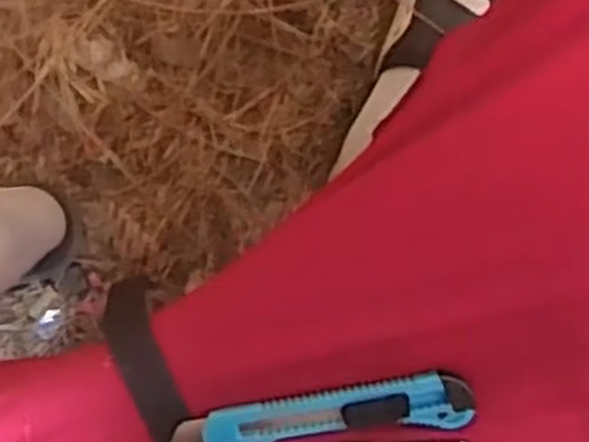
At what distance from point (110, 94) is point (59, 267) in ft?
0.52

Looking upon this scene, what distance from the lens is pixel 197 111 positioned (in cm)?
84.4

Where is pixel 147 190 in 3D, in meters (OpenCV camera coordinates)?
(-0.129, -0.027, 0.857)

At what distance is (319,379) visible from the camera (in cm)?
50.5

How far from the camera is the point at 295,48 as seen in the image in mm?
845

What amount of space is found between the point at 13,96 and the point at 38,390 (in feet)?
1.32

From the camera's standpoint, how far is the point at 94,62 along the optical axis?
0.84 meters

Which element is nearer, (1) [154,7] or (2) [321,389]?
(2) [321,389]

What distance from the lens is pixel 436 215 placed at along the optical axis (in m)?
0.48

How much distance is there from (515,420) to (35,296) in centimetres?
47.6

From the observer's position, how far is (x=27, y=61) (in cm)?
82.2

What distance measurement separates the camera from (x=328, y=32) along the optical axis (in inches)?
33.22

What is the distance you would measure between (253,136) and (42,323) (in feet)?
0.81

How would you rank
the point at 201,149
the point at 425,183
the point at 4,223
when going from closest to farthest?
the point at 425,183 < the point at 4,223 < the point at 201,149

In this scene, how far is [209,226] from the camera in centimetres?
86.5

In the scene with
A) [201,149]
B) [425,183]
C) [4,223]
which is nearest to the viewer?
[425,183]

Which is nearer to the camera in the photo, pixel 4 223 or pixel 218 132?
pixel 4 223

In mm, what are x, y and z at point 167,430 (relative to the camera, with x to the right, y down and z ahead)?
(-66, 109, 506)

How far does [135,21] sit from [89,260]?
0.21 metres

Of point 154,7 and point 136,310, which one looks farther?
point 154,7

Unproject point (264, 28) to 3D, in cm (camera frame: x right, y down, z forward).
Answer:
(-2.6, -16.5, 83.9)

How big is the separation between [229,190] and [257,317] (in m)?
0.37

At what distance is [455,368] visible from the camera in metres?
0.51
